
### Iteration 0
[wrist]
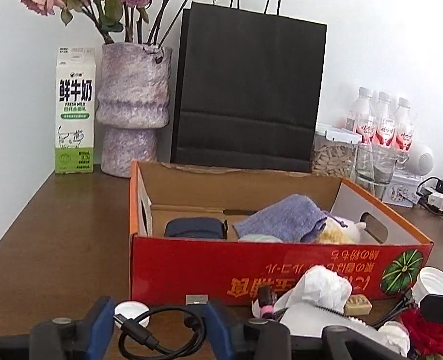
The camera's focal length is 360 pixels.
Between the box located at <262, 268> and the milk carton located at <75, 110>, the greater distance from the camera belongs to the milk carton.
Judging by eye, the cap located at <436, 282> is 221 mm from the camera.
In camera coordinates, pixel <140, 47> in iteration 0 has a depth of 560 mm.
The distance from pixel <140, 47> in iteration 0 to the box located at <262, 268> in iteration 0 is 422 mm.

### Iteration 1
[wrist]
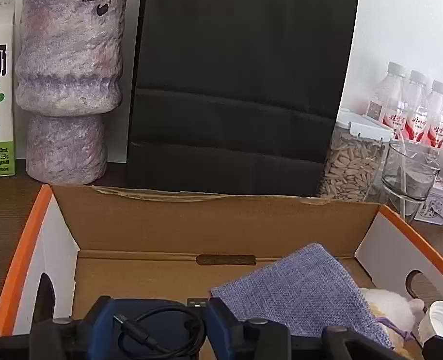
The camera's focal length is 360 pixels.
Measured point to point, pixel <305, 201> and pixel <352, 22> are 241 mm apart.
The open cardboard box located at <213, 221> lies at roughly 315 mm from the camera.
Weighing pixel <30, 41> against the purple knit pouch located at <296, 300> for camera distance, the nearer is the purple knit pouch located at <296, 300>.
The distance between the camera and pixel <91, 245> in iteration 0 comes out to 394 mm.

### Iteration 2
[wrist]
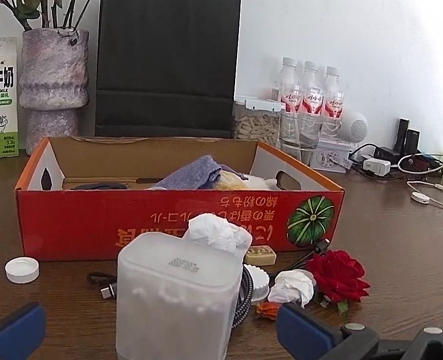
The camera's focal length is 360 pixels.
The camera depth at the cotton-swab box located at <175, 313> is 171 mm.
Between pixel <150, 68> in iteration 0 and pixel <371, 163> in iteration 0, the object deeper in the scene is pixel <371, 163> in iteration 0.

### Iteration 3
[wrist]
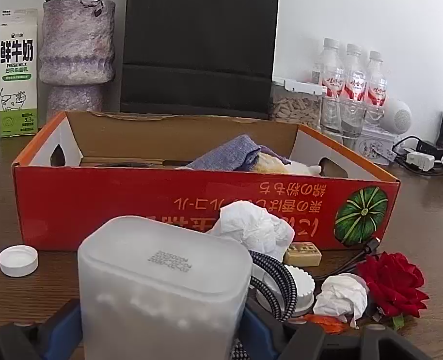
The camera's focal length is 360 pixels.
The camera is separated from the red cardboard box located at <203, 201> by 265 mm.

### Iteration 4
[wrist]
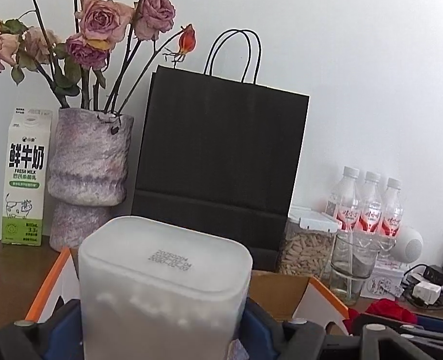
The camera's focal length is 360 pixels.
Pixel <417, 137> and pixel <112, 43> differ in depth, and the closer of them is pixel <112, 43>.
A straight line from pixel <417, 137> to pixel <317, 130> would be 274 mm long.
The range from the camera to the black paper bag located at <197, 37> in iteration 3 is 572 mm.
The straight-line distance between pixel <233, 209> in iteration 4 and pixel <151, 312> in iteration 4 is 474 mm.
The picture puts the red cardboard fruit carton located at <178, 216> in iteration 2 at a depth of 320 mm.
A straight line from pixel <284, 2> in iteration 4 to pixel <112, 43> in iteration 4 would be 389 mm long.
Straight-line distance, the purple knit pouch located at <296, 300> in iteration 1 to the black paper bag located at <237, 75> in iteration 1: 273 mm.
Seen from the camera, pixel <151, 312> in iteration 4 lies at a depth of 112 mm.
